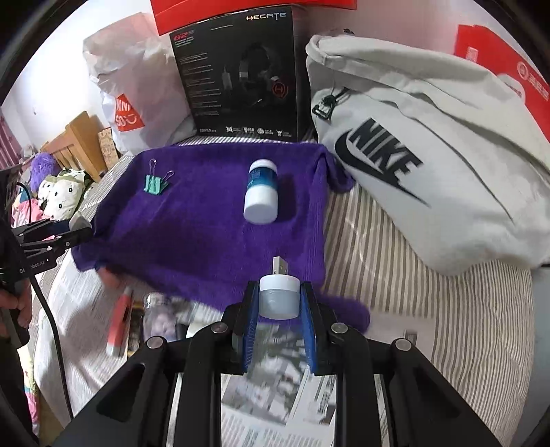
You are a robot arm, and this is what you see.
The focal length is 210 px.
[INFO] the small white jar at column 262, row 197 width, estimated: 3 cm
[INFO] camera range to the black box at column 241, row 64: 24 cm
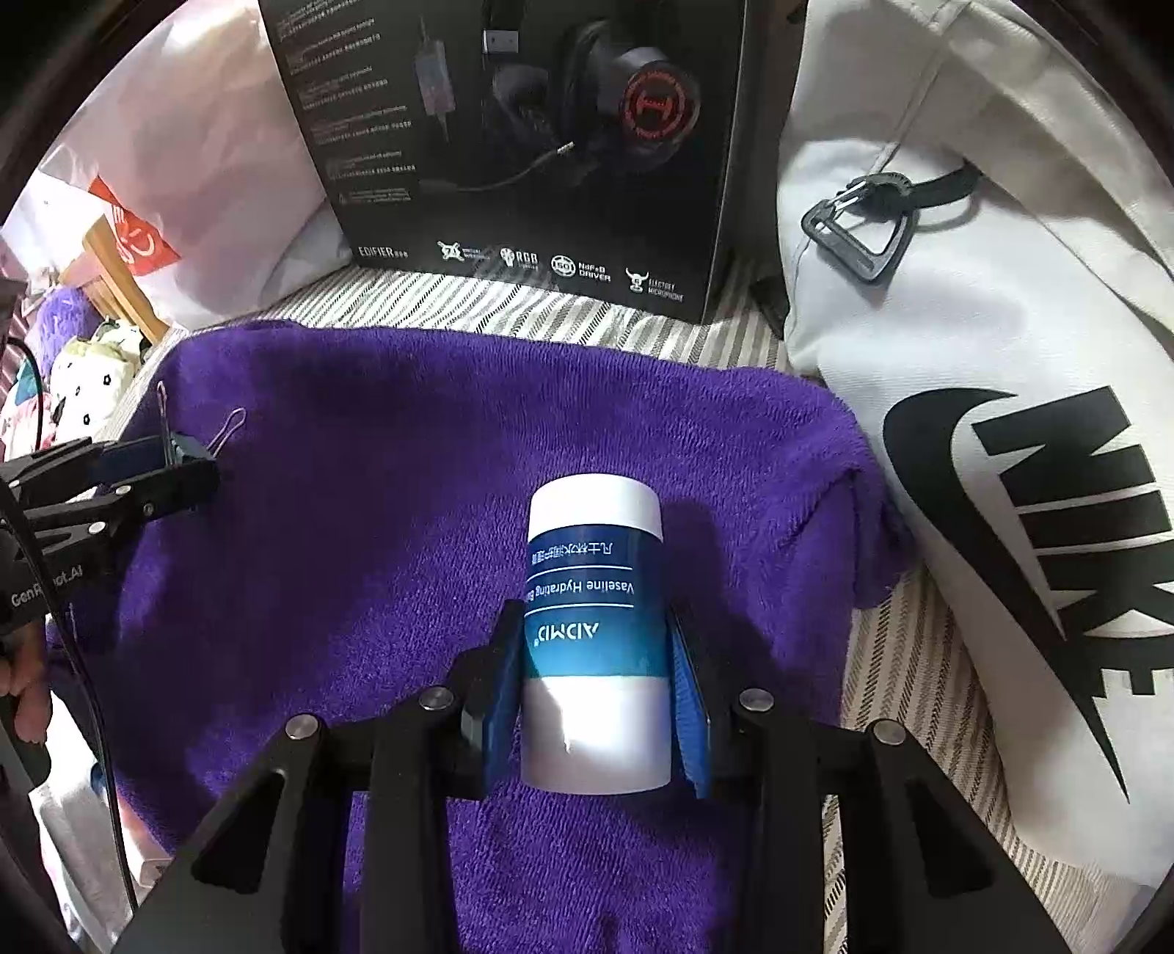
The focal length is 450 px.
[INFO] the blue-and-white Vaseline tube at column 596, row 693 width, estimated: 3 cm
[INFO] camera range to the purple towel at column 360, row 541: 14 cm
